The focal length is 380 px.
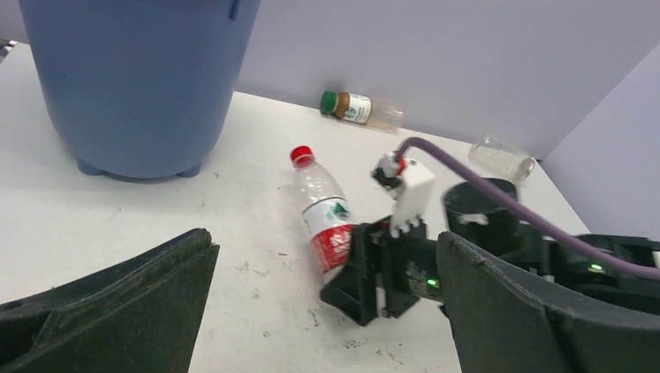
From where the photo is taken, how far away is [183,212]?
48.3 centimetres

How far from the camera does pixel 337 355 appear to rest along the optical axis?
423 mm

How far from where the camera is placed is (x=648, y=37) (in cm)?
77.8

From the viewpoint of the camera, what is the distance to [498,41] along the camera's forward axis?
73.2 cm

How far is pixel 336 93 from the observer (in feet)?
2.44

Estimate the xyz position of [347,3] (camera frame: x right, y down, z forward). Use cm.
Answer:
(2.9, -30.6, 63.6)

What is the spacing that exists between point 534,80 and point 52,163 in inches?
34.66

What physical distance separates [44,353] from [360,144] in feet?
2.25

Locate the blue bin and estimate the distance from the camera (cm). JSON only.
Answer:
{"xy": [133, 76], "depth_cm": 36.1}

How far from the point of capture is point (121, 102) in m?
0.38

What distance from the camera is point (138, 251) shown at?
0.43 m

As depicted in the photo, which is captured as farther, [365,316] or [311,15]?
[311,15]

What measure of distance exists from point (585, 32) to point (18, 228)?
0.97 meters

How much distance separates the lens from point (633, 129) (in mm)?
818

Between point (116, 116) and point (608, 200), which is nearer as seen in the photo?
point (116, 116)

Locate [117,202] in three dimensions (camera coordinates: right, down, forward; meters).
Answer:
(-0.256, 0.020, 0.459)

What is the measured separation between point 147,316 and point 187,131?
382 mm

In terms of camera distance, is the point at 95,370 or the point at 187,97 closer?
the point at 95,370

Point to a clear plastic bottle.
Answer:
(322, 209)
